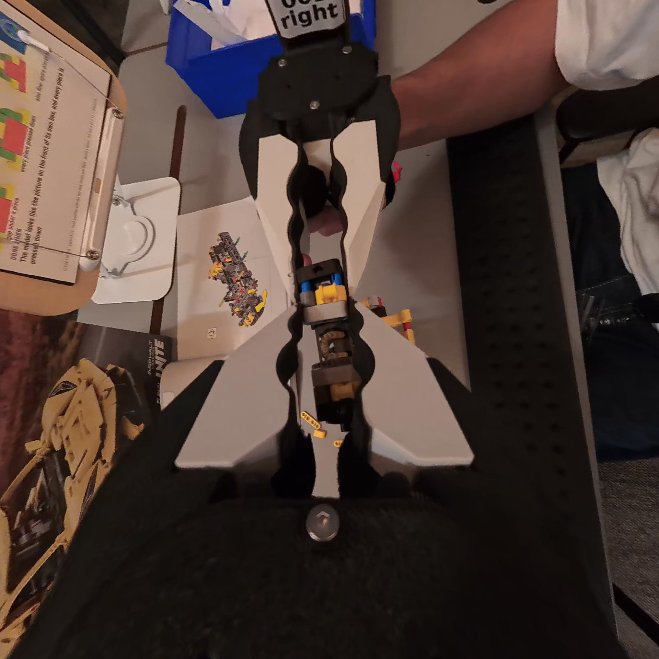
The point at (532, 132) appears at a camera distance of thirty-four centimetres.
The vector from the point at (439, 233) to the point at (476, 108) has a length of thirteen centimetres.
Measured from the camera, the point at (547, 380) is thirty centimetres away.
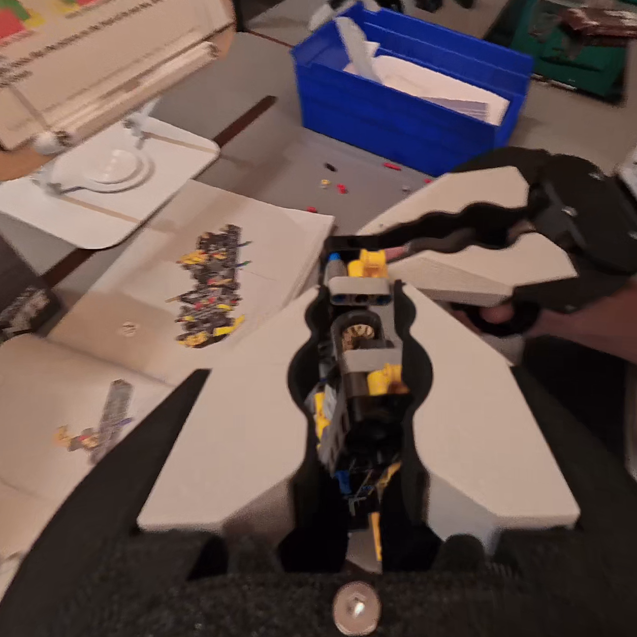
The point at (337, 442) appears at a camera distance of fourteen centimetres.
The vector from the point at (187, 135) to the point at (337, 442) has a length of fifty-six centimetres.
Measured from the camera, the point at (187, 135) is fifty-nine centimetres away.
